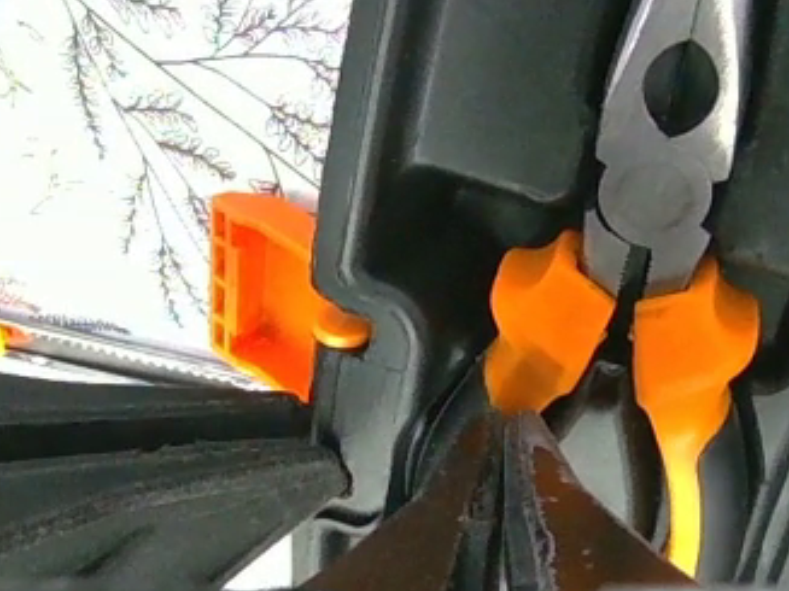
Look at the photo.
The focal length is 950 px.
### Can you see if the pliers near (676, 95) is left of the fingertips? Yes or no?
No

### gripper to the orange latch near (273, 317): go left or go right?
Left

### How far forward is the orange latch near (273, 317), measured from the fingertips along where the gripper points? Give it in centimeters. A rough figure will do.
4 centimeters

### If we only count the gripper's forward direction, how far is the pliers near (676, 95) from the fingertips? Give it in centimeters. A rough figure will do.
2 centimeters

